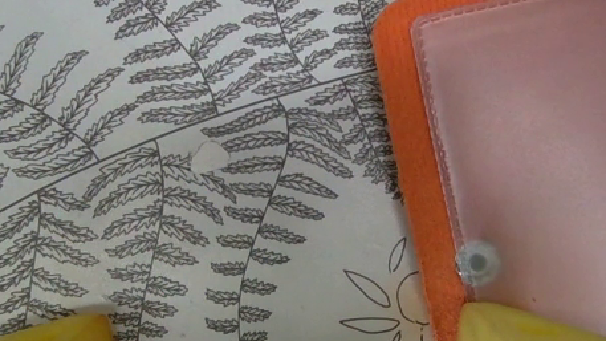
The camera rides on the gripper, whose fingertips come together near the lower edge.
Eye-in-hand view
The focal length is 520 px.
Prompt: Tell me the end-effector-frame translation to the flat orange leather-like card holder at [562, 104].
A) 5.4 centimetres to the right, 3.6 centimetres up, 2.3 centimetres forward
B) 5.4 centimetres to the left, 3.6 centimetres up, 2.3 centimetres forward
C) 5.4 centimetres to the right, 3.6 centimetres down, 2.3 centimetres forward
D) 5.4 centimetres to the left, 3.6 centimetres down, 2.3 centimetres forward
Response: A

